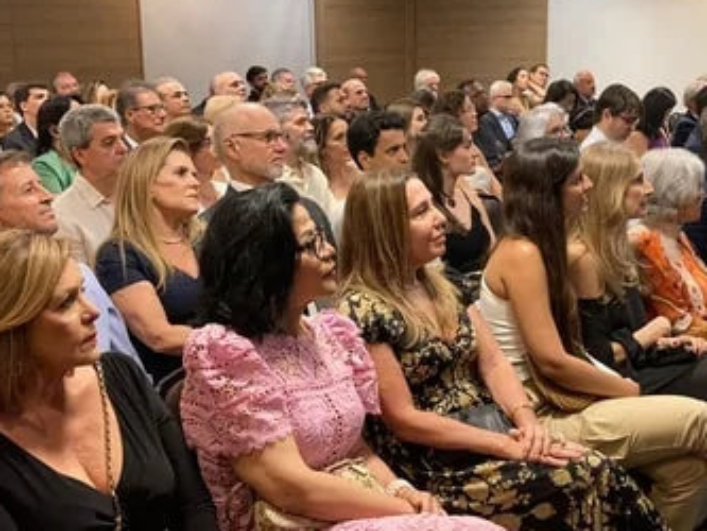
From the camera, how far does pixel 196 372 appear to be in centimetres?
194

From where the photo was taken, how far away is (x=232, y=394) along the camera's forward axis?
6.26ft

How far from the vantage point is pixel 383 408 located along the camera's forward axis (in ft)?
7.72

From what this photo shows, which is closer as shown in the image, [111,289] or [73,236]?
[111,289]

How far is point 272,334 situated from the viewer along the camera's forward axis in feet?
6.82

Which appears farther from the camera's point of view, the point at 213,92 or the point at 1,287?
the point at 213,92

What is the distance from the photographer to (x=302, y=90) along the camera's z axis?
34.2ft

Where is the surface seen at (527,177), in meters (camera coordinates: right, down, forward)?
(0.45, -0.23, 2.80)

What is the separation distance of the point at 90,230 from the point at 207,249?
4.82ft

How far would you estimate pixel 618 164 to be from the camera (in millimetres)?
2968

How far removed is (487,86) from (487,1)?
99 centimetres

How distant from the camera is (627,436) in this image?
2.51 metres

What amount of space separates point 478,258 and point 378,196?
5.63 ft

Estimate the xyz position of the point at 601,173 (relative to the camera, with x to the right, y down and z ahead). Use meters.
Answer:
(0.69, -0.26, 2.98)

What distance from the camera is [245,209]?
2.07 m

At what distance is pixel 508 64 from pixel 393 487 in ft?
36.3

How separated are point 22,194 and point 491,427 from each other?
1.33 m

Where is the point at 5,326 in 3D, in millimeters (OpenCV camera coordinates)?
(-527, 93, 1696)

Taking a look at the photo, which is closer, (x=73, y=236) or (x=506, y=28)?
(x=73, y=236)

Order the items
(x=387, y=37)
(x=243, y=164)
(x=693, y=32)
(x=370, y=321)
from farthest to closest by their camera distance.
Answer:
(x=387, y=37), (x=693, y=32), (x=243, y=164), (x=370, y=321)

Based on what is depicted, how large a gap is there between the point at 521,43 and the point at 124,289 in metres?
10.4

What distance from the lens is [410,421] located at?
2.34m

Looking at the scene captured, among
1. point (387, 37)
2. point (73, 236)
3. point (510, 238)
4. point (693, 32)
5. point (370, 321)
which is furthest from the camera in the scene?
point (387, 37)
